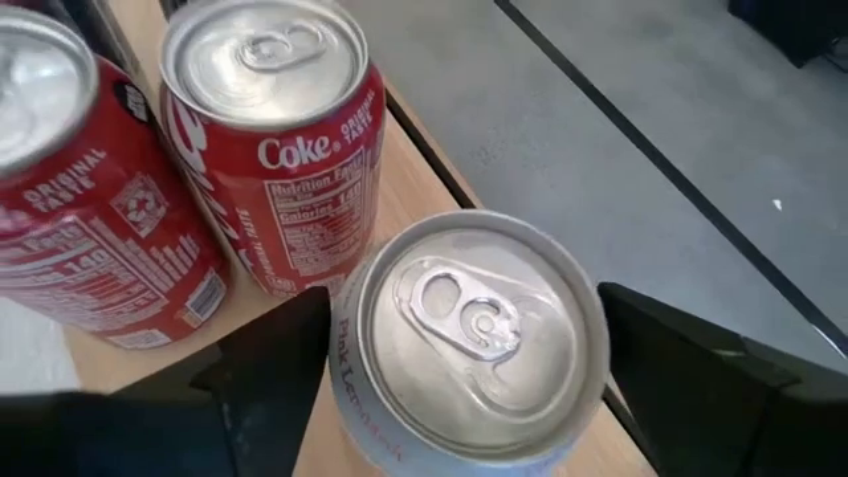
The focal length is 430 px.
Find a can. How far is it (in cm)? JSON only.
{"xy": [274, 94], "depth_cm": 10.5}
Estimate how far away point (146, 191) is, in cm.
12.0
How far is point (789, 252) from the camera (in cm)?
136.8
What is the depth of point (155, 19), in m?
0.303
